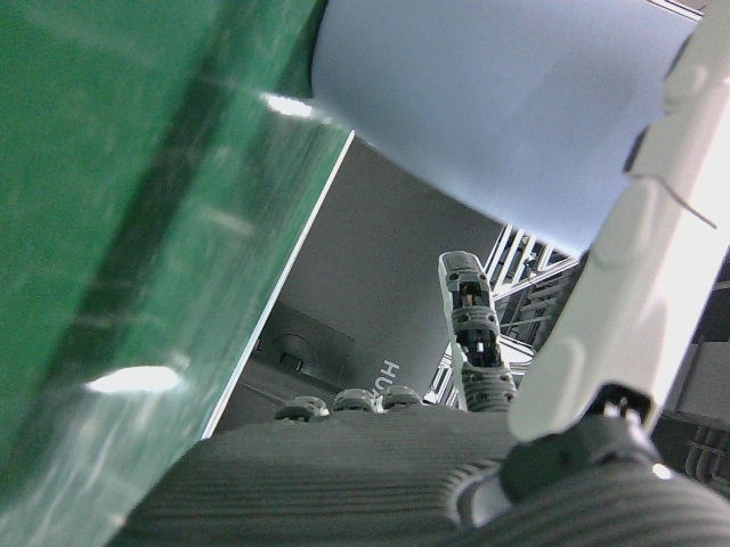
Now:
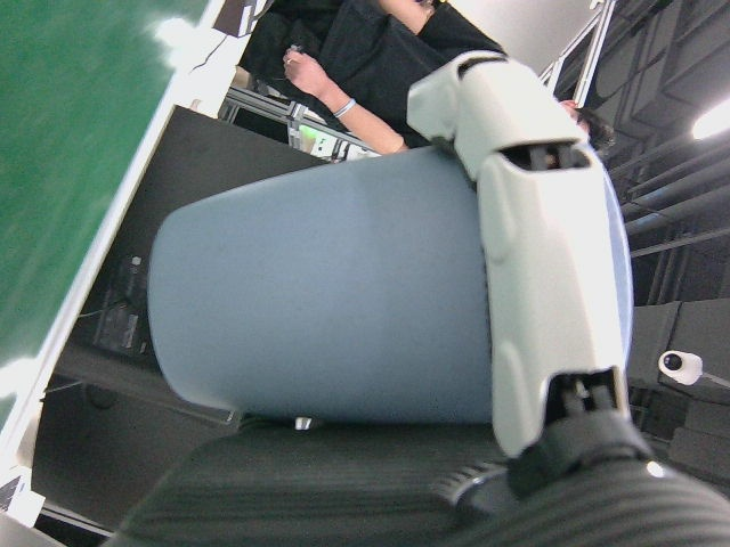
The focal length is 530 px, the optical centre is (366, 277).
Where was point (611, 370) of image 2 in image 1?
on the gripper
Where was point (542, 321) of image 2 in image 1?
moved
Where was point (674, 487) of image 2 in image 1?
on the gripper
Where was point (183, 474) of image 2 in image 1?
on the gripper
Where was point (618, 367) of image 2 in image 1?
on the gripper
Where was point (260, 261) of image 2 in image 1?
hidden
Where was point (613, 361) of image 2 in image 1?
on the gripper
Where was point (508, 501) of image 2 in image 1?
on the gripper
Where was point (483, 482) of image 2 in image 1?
on the gripper
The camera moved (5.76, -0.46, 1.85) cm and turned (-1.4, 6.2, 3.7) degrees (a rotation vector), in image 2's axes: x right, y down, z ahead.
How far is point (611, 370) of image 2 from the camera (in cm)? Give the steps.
Same point in image 1: it moves with the camera, so can't triangulate
Depth by eye ≈ 7.3 cm
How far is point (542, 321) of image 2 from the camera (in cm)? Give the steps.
Same point in image 1: it moved, so can't triangulate
Depth by eye ≈ 7.5 cm
